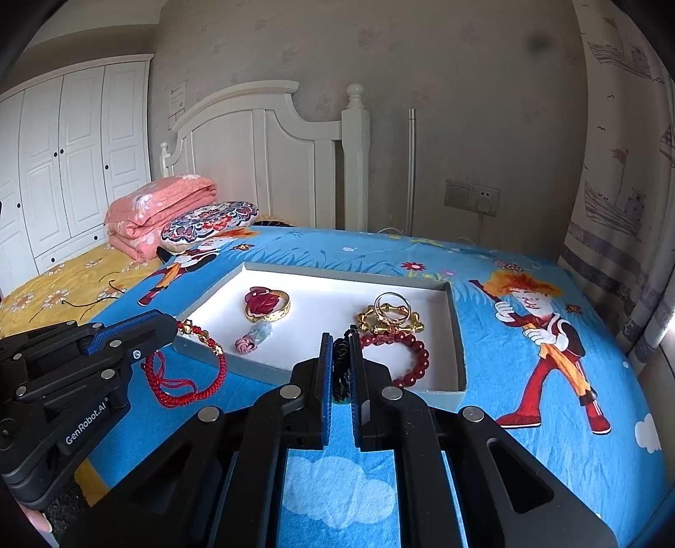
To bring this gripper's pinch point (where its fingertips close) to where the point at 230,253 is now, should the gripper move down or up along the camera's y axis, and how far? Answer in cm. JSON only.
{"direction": "up", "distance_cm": 8.8}

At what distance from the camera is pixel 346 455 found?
15.9cm

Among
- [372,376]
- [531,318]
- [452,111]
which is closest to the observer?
[372,376]

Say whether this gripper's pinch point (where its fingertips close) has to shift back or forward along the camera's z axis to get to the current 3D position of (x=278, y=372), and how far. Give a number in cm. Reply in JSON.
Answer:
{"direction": "forward", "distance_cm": 7.1}

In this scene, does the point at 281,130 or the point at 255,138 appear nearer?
the point at 281,130

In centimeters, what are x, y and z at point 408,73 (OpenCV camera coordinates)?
(22.4, -66.9, 62.8)

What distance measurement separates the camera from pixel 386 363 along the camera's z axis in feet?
0.78

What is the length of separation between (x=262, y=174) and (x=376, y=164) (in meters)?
0.51

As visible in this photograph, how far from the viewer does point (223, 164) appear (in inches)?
44.38

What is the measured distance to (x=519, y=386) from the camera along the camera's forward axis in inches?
7.67

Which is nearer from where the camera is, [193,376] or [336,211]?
[193,376]

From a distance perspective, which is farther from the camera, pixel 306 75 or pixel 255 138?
pixel 255 138

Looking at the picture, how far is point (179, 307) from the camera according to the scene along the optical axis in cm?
32.9

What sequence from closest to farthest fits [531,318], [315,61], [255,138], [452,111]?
[531,318] < [452,111] < [315,61] < [255,138]

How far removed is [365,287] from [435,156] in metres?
0.62

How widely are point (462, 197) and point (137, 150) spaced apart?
237.7 centimetres

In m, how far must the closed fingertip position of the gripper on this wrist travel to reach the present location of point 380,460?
0.10

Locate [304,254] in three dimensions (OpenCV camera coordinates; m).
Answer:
(-0.064, -0.044, 0.471)

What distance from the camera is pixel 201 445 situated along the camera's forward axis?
0.05 metres

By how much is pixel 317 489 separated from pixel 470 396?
0.495ft

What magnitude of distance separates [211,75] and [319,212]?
1.11 metres

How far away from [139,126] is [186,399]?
2.45 meters

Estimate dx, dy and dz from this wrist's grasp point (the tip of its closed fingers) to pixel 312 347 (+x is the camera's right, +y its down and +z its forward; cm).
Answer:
(-2.9, 3.4, 13.1)

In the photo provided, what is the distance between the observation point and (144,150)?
155.9 cm

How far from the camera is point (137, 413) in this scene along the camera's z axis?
168 millimetres

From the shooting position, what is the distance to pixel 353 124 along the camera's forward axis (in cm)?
73.5

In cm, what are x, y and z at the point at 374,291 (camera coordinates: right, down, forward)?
(4.6, 1.6, 33.6)
